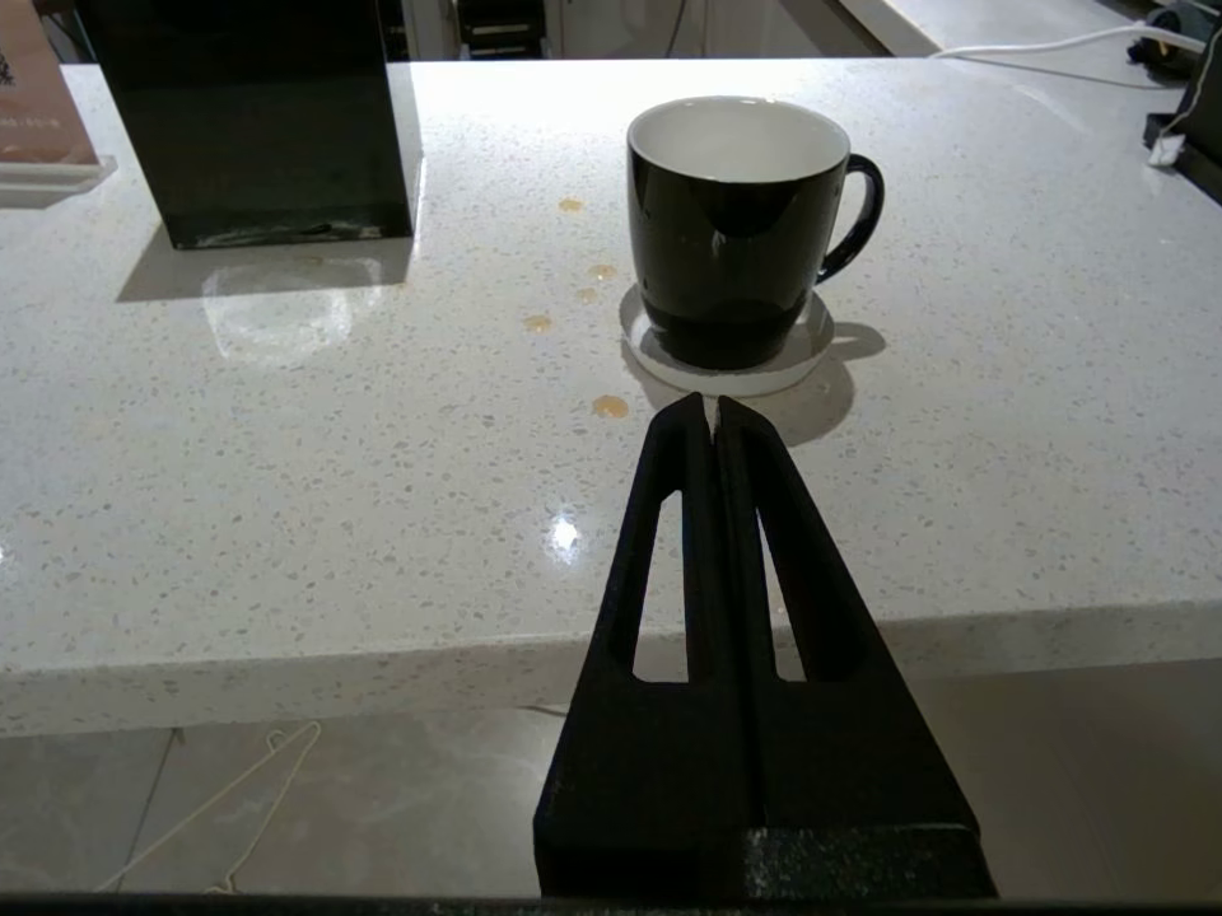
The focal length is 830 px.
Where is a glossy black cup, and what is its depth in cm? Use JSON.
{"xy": [733, 241], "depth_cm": 32.7}
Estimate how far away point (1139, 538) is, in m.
0.315
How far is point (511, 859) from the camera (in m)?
1.110
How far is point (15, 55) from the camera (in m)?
0.490
